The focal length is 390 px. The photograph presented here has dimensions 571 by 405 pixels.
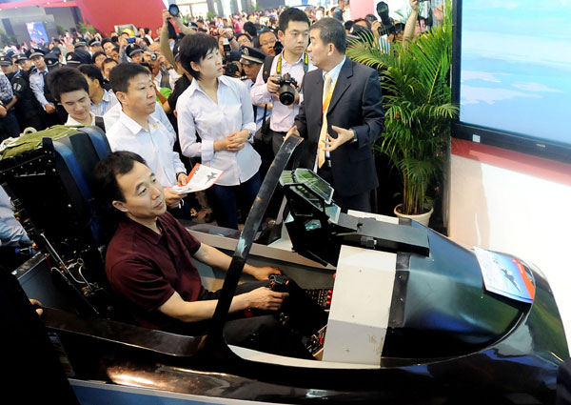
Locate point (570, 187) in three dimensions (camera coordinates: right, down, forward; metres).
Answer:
(1.62, -0.09, 2.23)

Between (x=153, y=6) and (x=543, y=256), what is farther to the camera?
(x=153, y=6)

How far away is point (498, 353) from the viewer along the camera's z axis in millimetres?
1265

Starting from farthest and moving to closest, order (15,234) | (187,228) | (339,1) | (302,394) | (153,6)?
(153,6) → (339,1) → (15,234) → (187,228) → (302,394)

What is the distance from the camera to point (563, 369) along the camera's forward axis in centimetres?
95

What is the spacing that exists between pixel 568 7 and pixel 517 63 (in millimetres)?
393

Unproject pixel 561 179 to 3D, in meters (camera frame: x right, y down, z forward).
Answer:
(1.59, -0.13, 2.27)

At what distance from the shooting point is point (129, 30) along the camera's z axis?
1102cm

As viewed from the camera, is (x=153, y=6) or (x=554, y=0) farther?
(x=153, y=6)

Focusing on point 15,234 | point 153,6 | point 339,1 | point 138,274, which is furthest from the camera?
point 153,6

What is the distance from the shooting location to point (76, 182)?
1695 millimetres

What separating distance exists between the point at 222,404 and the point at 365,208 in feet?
6.21

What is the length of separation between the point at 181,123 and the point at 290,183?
5.01 ft

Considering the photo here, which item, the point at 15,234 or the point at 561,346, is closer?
the point at 561,346

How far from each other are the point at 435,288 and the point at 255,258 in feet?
3.62

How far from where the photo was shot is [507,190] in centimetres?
264

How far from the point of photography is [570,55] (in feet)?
6.68

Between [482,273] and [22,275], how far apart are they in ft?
6.50

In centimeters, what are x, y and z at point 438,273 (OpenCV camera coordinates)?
(55, 25, 142)

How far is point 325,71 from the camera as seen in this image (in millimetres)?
2643

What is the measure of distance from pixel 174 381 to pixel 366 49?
3.03 m

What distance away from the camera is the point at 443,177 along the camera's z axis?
3.53 m

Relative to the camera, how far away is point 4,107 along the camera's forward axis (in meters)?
6.27
